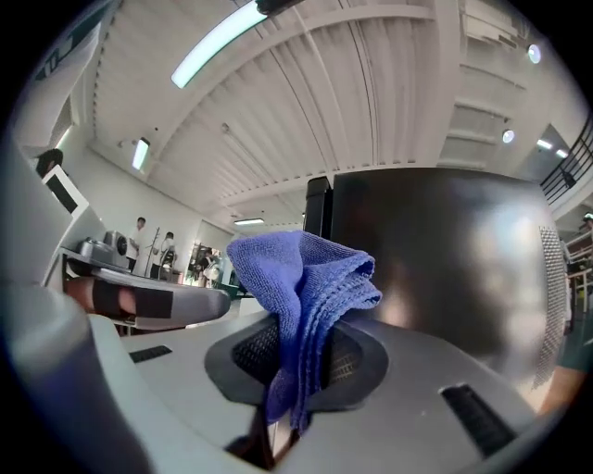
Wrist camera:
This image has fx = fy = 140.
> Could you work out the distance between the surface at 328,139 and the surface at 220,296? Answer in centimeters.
219.2 centimeters
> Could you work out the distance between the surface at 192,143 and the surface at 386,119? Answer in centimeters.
299.9 centimeters
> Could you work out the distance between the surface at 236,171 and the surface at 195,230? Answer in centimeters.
287.3 centimeters
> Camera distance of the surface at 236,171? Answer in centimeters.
254.7 centimeters
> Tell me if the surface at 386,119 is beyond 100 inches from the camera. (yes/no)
no
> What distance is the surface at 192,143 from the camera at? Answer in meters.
1.810 meters
